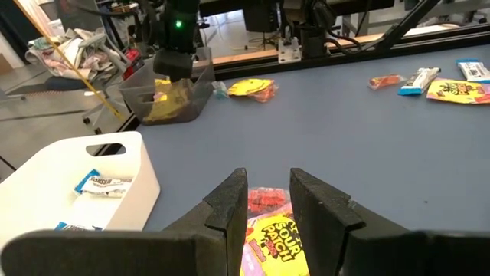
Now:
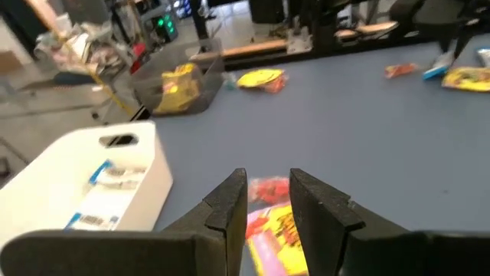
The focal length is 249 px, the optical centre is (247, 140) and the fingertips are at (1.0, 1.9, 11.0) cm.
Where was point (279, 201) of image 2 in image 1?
[264, 211]
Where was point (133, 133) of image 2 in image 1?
[120, 143]
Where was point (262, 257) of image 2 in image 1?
[246, 267]
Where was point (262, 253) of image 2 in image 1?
[246, 263]
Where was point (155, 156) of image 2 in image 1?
[142, 165]
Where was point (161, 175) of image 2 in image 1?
[149, 184]
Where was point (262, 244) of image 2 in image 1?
[246, 255]
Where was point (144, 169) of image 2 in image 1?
[131, 178]
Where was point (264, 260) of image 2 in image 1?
[248, 270]
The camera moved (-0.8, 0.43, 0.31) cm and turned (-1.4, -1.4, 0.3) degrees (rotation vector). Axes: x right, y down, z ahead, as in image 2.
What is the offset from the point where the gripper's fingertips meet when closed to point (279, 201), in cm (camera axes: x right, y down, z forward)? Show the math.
Same point in image 1: (264, 211)
Lens distortion: small
Corrected for the turn = (264, 211) rotated by (1.4, 1.4, -0.3) degrees = (270, 204)
Parallax in x = 270 - 279 = -9 px, too small to triangulate
Depth by eye ≈ 26.1 cm
Right of the camera = (x - centre x) · depth / focal length = (279 - 247) · 26.1 / 249 = 3.4 cm
Down from the camera = (y - centre y) · depth / focal length = (201 - 140) · 26.1 / 249 = 6.4 cm
From the fingertips = (right, down, depth) - fingertips = (3.4, 6.4, 26.1) - (1.0, 1.9, 11.0) = (2.4, 4.5, 15.1) cm
Between the fingers? no
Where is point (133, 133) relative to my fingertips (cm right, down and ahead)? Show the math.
Same point in image 1: (120, 143)
Lens distortion: small
Corrected for the turn = (120, 143) rotated by (1.4, 1.4, -0.3) degrees = (128, 138)
Parallax in x = 128 - 133 = -5 px, too small to triangulate
Depth by eye ≈ 30.5 cm
Right of the camera = (x - centre x) · depth / focal length = (133 - 247) · 30.5 / 249 = -14.0 cm
Down from the camera = (y - centre y) · depth / focal length = (133 - 140) · 30.5 / 249 = -0.9 cm
From the fingertips = (right, down, depth) - fingertips = (-14.0, -0.9, 30.5) - (1.0, 1.9, 11.0) = (-15.0, -2.8, 19.5) cm
Between the fingers? no
